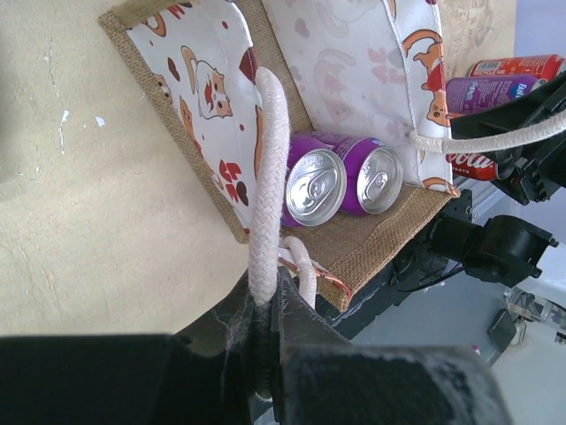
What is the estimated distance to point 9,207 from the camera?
232mm

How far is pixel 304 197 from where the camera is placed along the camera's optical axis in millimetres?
234

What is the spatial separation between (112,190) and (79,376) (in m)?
0.267

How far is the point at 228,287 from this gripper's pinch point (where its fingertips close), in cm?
22.1

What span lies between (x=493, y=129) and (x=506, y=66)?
20.8 cm

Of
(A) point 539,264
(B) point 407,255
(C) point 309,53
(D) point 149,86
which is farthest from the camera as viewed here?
(B) point 407,255

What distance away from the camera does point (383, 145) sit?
0.275 meters

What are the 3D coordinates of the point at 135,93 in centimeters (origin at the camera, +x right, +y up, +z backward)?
(-11.5, 9.2, -25.9)

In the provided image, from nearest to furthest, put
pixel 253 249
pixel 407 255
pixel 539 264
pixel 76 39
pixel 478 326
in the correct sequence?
pixel 253 249 < pixel 76 39 < pixel 539 264 < pixel 407 255 < pixel 478 326

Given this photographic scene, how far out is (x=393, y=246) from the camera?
24.9cm

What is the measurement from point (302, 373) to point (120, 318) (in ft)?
1.032

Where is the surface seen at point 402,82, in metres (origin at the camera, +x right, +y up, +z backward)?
(0.084, 0.097, -0.249)

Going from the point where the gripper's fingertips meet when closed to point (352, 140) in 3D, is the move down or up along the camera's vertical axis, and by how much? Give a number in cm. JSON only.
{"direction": "up", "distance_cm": 8.5}

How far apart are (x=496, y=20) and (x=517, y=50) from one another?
0.104 m

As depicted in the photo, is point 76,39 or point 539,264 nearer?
point 76,39

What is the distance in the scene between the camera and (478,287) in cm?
71.1

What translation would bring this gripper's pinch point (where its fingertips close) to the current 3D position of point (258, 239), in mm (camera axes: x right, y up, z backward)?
(0, 18, 46)

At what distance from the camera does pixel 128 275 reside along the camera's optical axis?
293mm

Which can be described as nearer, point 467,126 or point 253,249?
point 253,249

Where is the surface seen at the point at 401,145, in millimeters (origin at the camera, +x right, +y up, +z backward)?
(93, 57, -279)

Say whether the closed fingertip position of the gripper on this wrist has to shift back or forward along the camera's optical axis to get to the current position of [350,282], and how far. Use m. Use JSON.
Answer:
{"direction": "forward", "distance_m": 0.086}

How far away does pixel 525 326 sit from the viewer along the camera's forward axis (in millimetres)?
920

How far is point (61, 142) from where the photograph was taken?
0.240 m

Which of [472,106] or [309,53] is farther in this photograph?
[472,106]

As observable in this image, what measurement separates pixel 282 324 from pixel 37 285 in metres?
0.254

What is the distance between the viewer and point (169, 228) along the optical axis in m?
0.303

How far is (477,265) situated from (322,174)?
0.327m
